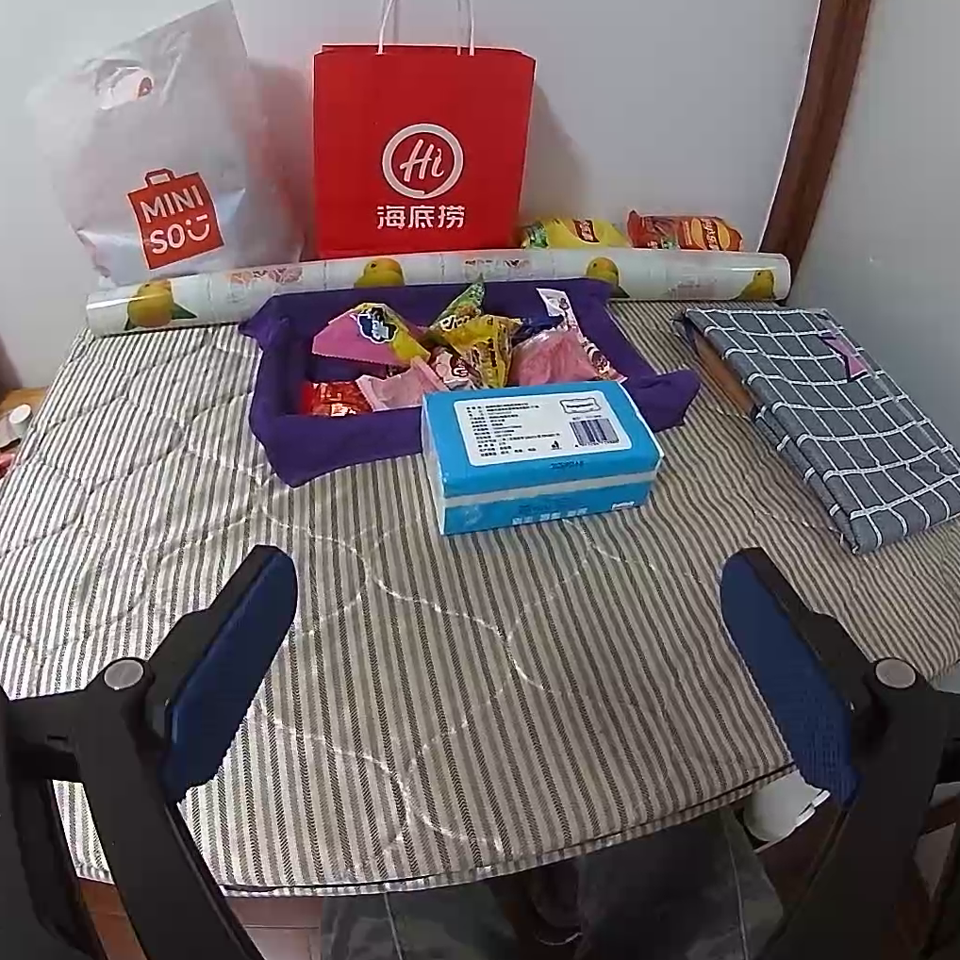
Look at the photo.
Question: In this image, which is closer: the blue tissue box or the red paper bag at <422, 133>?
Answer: The blue tissue box

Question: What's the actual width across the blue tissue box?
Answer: 97mm

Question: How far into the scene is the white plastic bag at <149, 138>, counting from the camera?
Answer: 434mm

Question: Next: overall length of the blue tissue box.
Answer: 161mm

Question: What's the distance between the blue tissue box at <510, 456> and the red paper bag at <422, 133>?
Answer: 364mm

